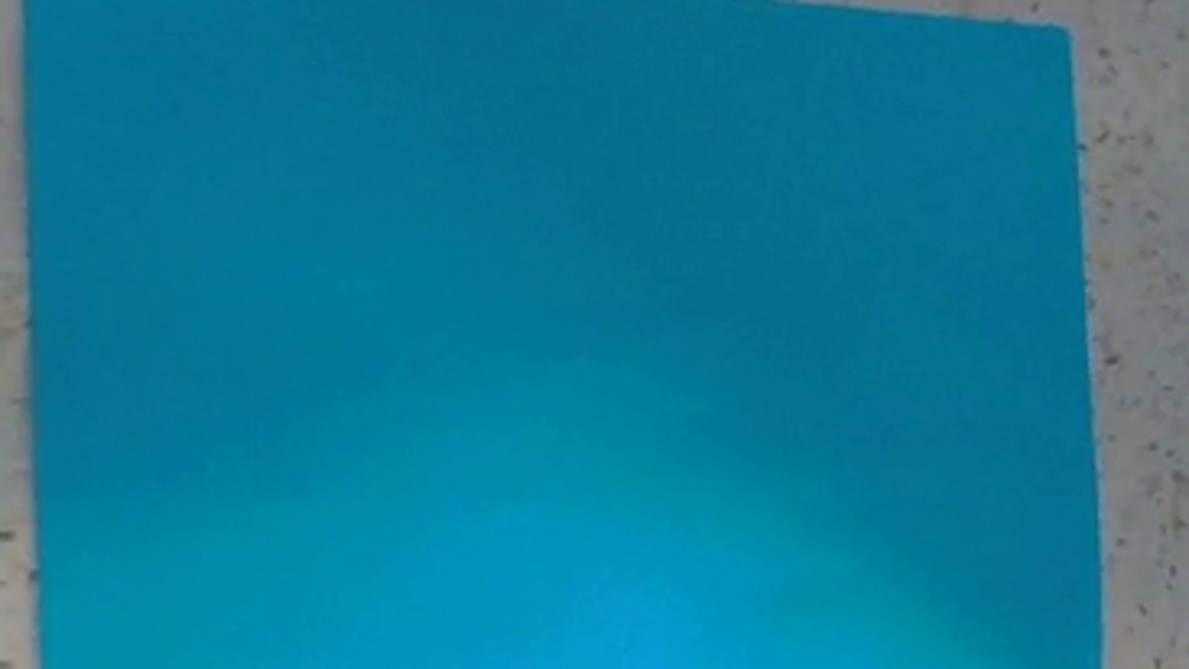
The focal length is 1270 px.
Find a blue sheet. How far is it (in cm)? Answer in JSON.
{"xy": [566, 492], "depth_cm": 21.8}
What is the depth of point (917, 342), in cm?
23.7
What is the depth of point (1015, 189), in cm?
24.5
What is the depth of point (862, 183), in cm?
23.6
